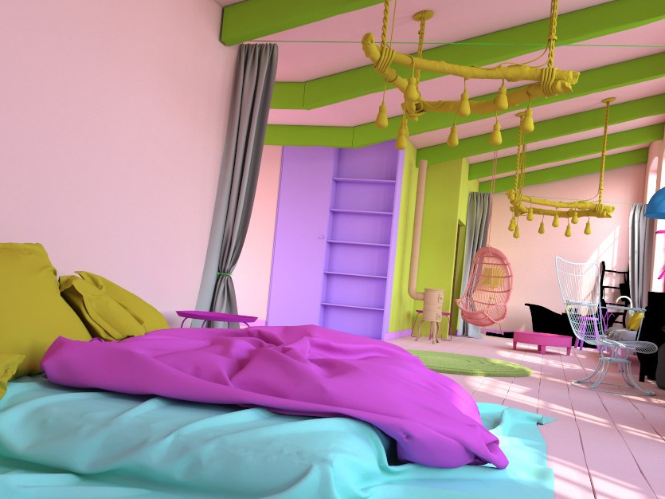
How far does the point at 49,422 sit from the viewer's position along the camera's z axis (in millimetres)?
2538

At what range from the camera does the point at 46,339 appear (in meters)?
3.16

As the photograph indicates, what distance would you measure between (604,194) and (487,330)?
12.3ft

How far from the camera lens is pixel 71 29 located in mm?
4159

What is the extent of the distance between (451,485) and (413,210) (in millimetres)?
9091

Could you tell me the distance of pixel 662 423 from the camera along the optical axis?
15.8 feet

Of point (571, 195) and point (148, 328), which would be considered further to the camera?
point (571, 195)

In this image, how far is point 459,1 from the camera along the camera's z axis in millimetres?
6426

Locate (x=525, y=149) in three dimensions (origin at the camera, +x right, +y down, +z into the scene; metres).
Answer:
(3.49, -1.81, 12.75)

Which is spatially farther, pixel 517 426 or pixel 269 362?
pixel 517 426

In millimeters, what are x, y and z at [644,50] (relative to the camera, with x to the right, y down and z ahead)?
(3765, -2395, 8484)

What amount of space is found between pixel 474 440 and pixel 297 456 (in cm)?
86

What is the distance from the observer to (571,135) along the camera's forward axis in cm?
1220

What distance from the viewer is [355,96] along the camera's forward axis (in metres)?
7.71

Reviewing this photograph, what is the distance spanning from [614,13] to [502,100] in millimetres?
2507

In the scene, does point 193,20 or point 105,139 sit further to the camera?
point 193,20

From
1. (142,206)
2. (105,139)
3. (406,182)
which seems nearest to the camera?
(105,139)

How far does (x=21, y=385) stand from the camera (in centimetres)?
282

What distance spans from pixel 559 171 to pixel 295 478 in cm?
1362

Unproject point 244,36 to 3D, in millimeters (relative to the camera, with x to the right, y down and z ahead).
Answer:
(-721, -1742, 5852)

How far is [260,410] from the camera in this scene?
2.68m

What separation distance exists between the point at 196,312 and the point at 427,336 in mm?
7391

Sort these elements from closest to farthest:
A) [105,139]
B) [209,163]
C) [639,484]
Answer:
[639,484] → [105,139] → [209,163]
